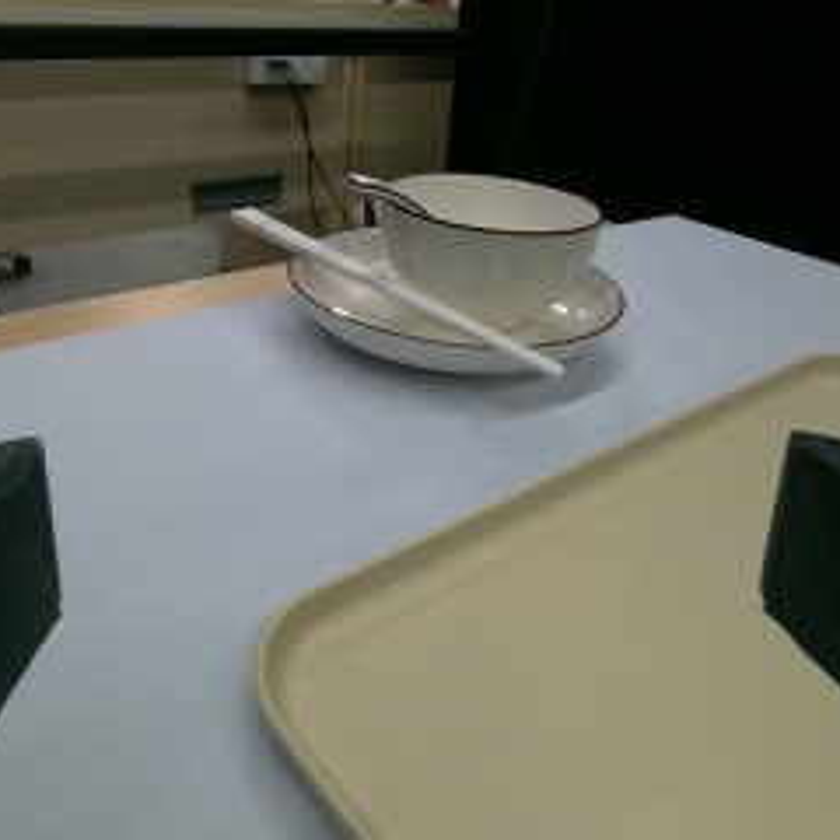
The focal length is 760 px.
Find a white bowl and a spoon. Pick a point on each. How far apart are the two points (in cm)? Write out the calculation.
White bowl: pixel (502, 250), depth ≈ 34.9 cm
Spoon: pixel (369, 183), depth ≈ 35.3 cm
Difference in the image plane ≈ 6.9 cm
Depth difference = 35.3 - 34.9 = 0.4 cm
Straight-line distance = sqrt(difference in the image plane^2 + depth difference^2) = sqrt(6.9^2 + 0.4^2) = 6.9 cm
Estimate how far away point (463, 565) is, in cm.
24.9
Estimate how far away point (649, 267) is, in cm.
53.9
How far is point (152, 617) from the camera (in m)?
0.226
